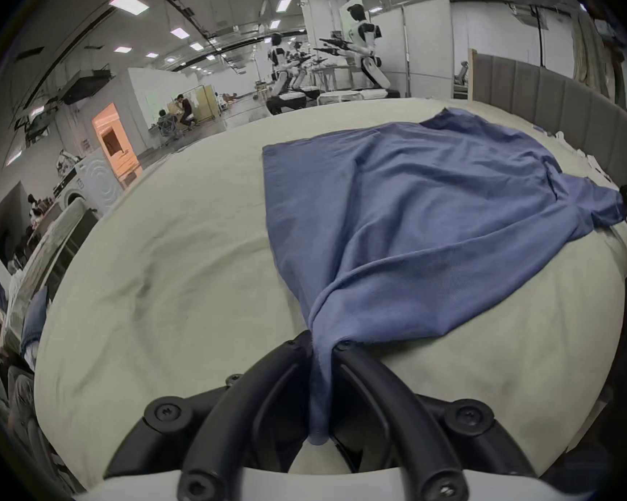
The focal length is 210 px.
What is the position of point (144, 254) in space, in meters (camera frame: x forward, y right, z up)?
(0.235, -0.247, -0.008)

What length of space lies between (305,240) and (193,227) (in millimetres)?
169

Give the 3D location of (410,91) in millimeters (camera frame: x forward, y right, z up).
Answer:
(2487, 1600, 2658)

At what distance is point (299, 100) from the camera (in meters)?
2.98

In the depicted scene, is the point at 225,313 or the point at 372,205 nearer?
the point at 225,313

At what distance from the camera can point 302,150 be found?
13.71 inches

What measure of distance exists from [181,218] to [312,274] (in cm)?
24.8

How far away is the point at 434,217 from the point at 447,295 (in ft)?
0.28

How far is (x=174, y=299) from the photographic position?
171mm

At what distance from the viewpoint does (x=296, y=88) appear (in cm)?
364.5

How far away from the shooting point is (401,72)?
239.6 centimetres

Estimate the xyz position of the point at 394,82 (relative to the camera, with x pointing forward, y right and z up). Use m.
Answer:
(2.693, 1.435, 3.043)

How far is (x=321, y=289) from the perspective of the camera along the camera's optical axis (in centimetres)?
13.7

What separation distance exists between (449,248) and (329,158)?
0.23 metres

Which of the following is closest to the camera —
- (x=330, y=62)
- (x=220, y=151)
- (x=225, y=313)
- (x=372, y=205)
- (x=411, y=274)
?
(x=411, y=274)

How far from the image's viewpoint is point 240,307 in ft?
0.51

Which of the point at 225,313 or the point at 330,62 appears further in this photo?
the point at 330,62

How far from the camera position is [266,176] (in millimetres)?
303

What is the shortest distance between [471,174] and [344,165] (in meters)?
0.17

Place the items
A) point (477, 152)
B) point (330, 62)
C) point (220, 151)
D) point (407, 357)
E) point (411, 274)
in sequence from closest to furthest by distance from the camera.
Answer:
point (407, 357)
point (411, 274)
point (477, 152)
point (220, 151)
point (330, 62)

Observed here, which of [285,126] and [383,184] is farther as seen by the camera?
[285,126]

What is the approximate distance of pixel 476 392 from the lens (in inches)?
3.18

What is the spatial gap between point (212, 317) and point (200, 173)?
383 millimetres
